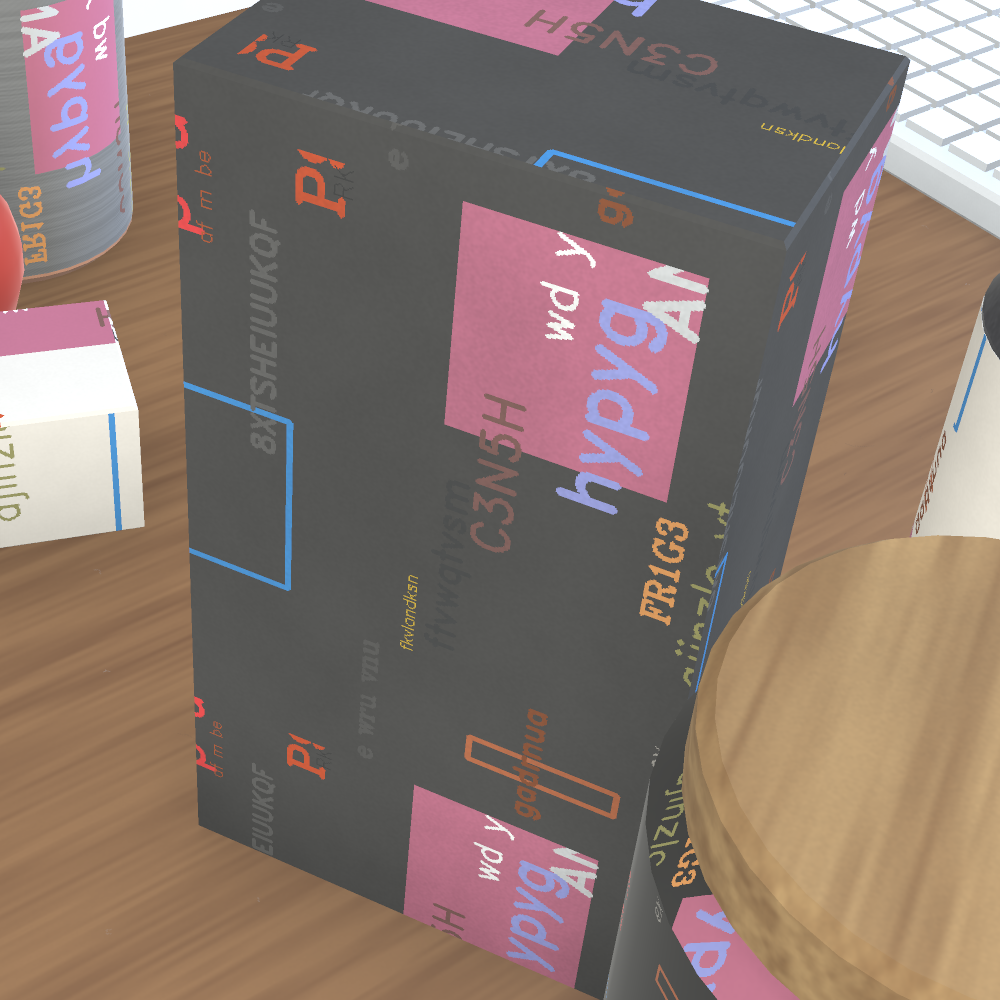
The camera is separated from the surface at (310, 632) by 32.7 cm.
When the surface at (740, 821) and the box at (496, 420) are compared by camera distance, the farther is the box at (496, 420).
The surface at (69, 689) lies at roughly 40.5 cm from the camera.
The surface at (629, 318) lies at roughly 25.8 cm from the camera.
